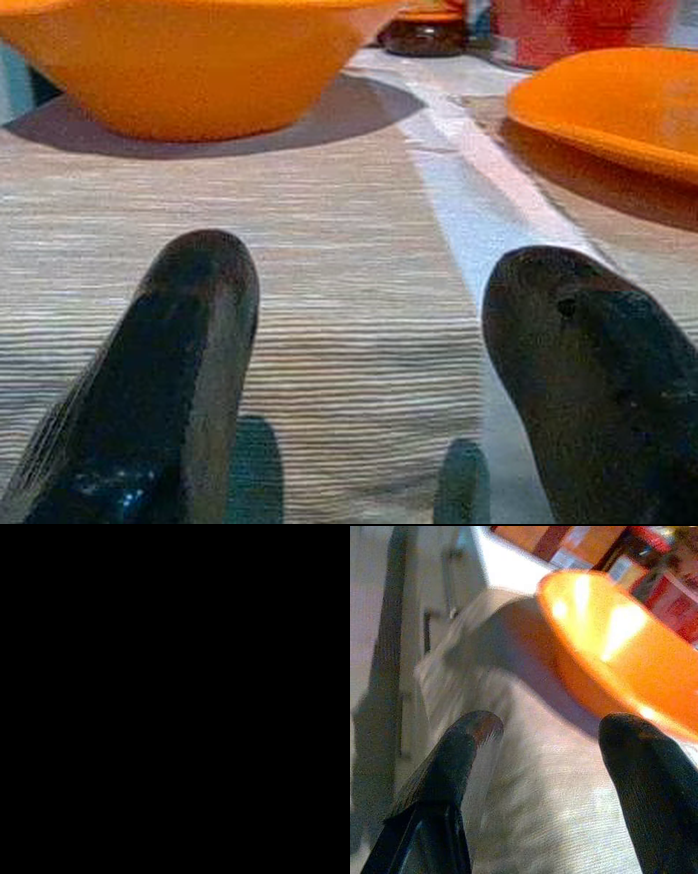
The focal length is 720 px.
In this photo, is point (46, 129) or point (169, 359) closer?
point (169, 359)

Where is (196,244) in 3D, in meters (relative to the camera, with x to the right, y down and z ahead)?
(-0.020, -0.002, 0.095)

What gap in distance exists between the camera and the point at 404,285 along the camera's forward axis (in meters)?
0.159

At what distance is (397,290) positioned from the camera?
157 mm

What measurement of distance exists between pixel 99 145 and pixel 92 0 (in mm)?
74

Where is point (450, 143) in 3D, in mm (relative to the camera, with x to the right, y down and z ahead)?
(39, -46, 278)

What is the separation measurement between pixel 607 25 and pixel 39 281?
0.361 meters

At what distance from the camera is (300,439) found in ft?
0.479

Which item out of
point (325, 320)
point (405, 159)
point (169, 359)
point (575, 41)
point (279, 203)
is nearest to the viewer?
point (169, 359)

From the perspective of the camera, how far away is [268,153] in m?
0.262

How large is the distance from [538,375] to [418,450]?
2.53 inches

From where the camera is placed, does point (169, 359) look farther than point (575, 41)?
No

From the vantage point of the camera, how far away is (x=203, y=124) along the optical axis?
26.8cm

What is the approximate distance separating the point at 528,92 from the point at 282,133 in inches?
4.10

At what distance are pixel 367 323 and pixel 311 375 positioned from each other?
1.5 cm

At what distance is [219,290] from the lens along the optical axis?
8.4 centimetres

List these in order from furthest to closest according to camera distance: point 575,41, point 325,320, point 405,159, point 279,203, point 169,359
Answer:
point 575,41 > point 405,159 > point 279,203 > point 325,320 > point 169,359

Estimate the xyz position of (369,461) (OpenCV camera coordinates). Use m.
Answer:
(0.004, 0.040, 0.148)

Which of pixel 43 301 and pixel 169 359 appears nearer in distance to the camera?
pixel 169 359

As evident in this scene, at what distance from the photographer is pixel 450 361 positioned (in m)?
0.144

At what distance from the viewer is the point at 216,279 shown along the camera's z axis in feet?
0.280

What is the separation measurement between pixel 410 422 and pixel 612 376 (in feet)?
0.261

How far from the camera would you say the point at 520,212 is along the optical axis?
0.204 m
